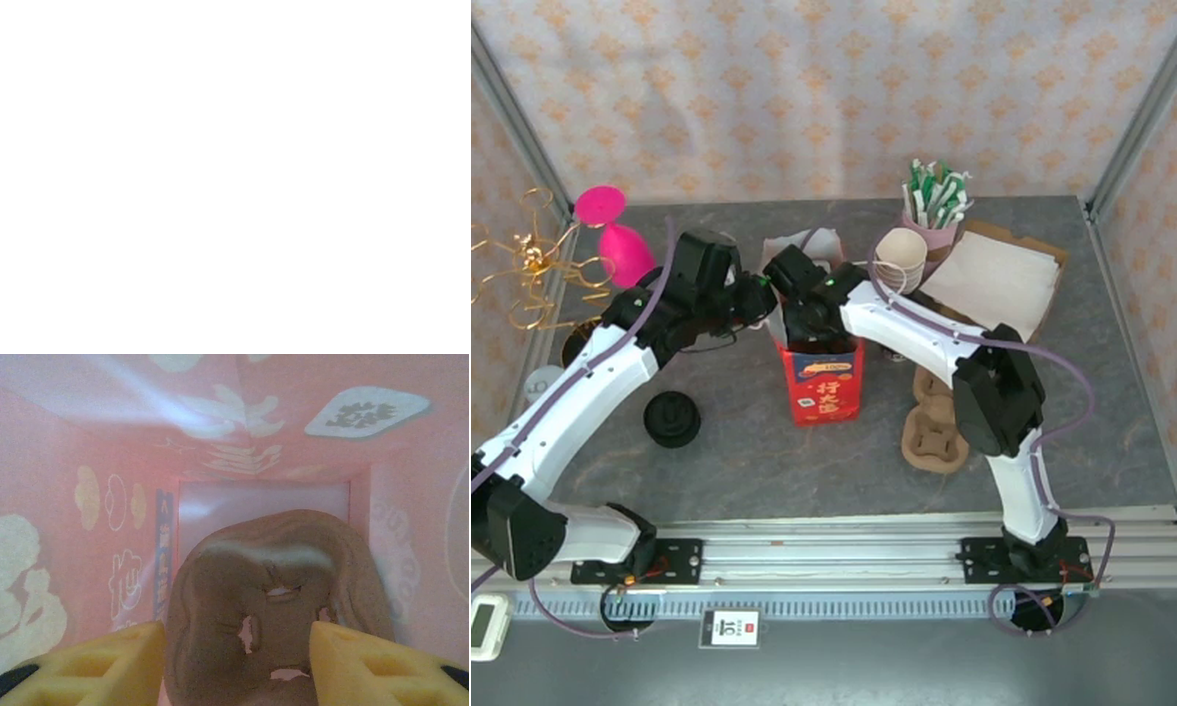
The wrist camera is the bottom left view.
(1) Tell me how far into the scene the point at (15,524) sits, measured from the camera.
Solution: It's about 7.8cm away.
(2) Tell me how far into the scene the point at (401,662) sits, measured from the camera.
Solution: It's about 6.8cm away.
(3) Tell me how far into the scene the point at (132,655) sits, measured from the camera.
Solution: It's about 6.9cm away.
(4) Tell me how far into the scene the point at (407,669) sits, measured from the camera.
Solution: It's about 6.6cm away.
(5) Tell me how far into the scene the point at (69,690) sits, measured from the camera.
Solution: It's about 5.8cm away.
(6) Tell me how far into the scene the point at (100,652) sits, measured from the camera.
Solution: It's about 7.1cm away.
